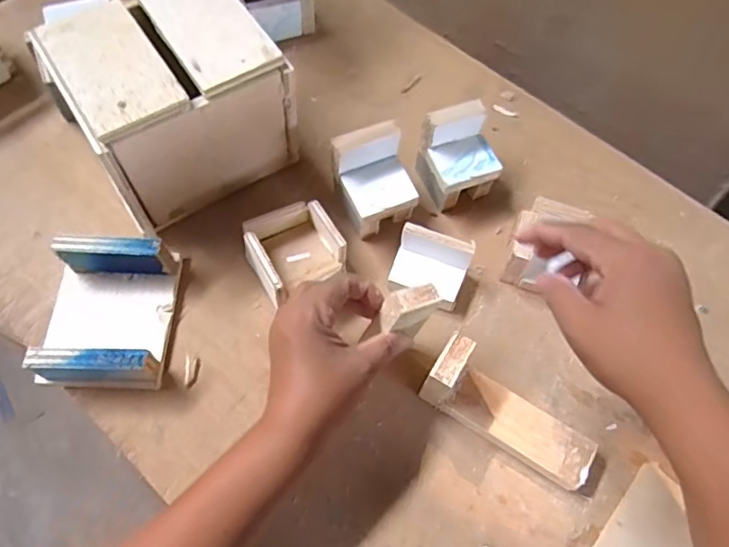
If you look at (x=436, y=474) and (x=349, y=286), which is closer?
(x=349, y=286)

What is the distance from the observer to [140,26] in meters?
0.427

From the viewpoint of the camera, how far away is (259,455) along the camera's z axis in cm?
35.1

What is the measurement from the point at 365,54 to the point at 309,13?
7.5 centimetres

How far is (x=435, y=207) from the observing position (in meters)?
0.534

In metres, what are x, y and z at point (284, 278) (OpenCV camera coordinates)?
(-0.068, 0.004, 0.472)

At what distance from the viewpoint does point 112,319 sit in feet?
1.516

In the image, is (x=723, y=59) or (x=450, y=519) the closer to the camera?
(x=450, y=519)

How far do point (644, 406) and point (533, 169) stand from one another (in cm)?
33.2

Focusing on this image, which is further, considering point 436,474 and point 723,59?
point 723,59

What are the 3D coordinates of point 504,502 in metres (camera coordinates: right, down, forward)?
(0.107, 0.175, 0.424)

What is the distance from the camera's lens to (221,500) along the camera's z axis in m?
0.342

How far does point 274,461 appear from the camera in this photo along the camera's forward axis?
0.351 m

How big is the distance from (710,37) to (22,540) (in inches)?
55.68

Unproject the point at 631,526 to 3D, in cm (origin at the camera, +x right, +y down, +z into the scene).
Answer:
(20.0, 18.9, 41.5)

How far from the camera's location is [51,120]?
55.6 cm

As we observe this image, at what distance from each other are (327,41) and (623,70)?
374 millimetres

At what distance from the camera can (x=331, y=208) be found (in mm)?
538

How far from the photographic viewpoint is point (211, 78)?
1.358ft

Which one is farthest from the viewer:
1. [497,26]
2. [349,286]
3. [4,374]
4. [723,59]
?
[4,374]

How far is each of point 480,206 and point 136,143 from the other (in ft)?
1.021

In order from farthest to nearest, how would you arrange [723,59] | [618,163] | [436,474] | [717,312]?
[723,59] > [618,163] > [717,312] > [436,474]

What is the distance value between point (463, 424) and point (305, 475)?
0.128m
